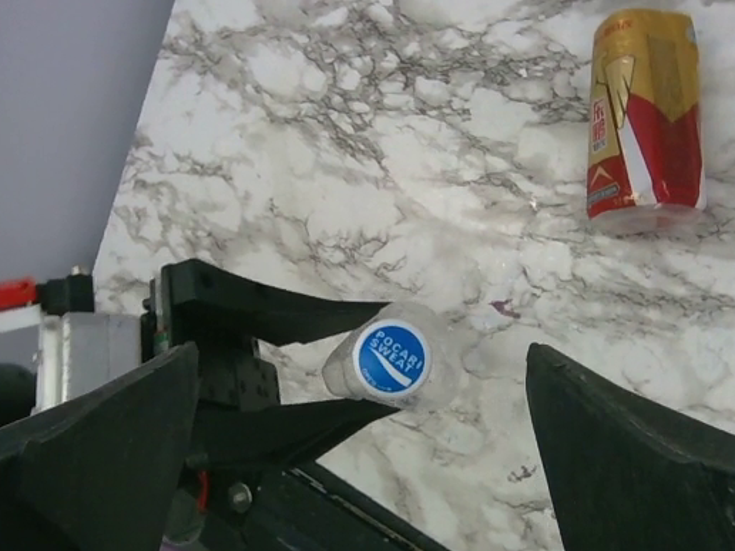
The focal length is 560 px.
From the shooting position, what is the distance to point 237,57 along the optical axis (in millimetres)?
635

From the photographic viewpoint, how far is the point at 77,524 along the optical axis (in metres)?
0.091

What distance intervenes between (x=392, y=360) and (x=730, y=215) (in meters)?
0.317

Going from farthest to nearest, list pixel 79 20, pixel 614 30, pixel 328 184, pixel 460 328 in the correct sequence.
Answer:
pixel 79 20 → pixel 328 184 → pixel 460 328 → pixel 614 30

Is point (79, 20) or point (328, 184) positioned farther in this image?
point (79, 20)

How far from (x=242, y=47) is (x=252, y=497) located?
48.9 centimetres

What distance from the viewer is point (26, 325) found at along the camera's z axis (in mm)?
189

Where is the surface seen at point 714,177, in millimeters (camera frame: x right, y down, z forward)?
(250, -71, 393)

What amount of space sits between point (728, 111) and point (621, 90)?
9.5cm

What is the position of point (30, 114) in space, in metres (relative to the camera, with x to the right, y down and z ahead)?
(-0.385, -0.184, 0.646)

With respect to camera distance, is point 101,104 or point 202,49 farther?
point 101,104

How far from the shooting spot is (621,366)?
41.4 cm

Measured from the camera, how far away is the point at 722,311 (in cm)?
38.4

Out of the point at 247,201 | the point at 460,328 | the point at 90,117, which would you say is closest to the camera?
the point at 460,328

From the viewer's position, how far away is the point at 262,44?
61.7 cm

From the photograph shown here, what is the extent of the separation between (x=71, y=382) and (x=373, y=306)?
0.524 ft

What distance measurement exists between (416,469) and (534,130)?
0.308 metres

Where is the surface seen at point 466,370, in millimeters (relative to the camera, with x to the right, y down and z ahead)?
(85, 82, 475)

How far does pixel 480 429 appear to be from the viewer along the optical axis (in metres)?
0.464

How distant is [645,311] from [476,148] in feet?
0.633

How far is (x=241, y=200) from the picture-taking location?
61.6 cm

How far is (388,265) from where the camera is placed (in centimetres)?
52.0

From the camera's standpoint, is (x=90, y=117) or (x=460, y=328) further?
(x=90, y=117)
